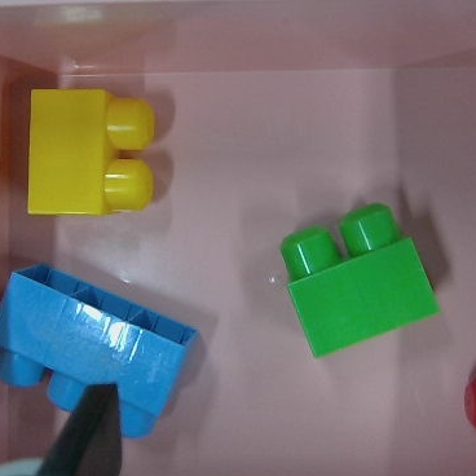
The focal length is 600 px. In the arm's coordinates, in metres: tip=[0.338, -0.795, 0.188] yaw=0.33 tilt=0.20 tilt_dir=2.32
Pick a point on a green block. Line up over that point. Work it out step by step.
Green block: at (348, 300)
Spot straight below the gripper: (304, 325)
Offset right in the image ≈ 0.021 m
Offset up in the image ≈ 0.011 m
Image right, in the arm's axes = (cos(yaw), sin(yaw)) = (cos(0.33), sin(0.33)) = (0.946, 0.324)
Image up, in the arm's axes = (-sin(yaw), cos(yaw)) = (-0.324, 0.946)
Move = offset right * image right + offset up * image up = 0.021 * (0.946, 0.324) + 0.011 * (-0.324, 0.946) = (0.016, 0.017) m
Goal = tip + move = (0.338, -0.795) + (0.016, 0.017) = (0.354, -0.778) m
Length of the move = sqrt(0.016^2 + 0.017^2) = 0.023 m
Already lined up (within 0.02 m)? 0.023 >= 0.02, so no
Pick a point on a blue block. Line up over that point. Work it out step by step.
Blue block: at (58, 325)
Spot straight below the gripper: (304, 325)
Offset right in the image ≈ -0.120 m
Offset up in the image ≈ 0.001 m
Image right, in the arm's axes = (cos(yaw), sin(yaw)) = (cos(0.33), sin(0.33)) = (0.946, 0.324)
Image up, in the arm's axes = (-sin(yaw), cos(yaw)) = (-0.324, 0.946)
Move = offset right * image right + offset up * image up = -0.120 * (0.946, 0.324) + 0.001 * (-0.324, 0.946) = (-0.114, -0.038) m
Goal = tip + move = (0.338, -0.795) + (-0.114, -0.038) = (0.224, -0.833) m
Length of the move = sqrt((-0.114)^2 + (-0.038)^2) = 0.120 m
Already lined up (within 0.02 m)? 0.120 >= 0.02, so no
